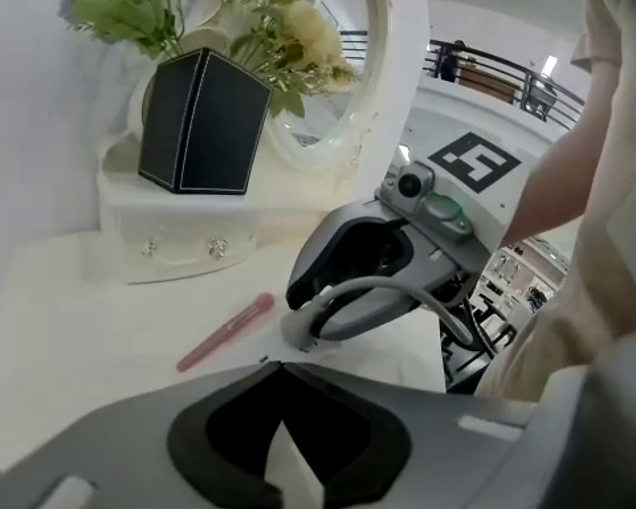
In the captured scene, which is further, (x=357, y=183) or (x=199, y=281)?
(x=357, y=183)

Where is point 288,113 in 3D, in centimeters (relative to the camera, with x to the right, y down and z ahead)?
(-3.7, -20.6, 25.8)

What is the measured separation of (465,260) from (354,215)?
0.283 feet

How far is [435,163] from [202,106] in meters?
0.182

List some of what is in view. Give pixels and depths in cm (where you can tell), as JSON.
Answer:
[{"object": "pink stick", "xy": [227, 333]}, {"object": "mirror", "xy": [350, 20]}, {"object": "white drawer box", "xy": [190, 228], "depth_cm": 16.2}]

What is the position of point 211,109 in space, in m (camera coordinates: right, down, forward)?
(-0.081, -0.120, 0.128)

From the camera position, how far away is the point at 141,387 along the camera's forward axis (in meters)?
0.077

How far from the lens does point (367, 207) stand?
0.167m

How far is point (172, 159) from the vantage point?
0.130 metres

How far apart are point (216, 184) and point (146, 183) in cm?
7.0

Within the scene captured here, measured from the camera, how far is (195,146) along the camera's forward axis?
0.134 m

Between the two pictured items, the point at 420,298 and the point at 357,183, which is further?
the point at 357,183

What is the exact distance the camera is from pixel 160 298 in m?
0.151

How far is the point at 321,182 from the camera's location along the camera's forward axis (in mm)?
560

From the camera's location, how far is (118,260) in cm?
12.7

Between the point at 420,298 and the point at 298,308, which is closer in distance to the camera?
the point at 420,298

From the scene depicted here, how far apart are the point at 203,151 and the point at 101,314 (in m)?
0.167

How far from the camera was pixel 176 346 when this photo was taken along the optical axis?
0.393 ft
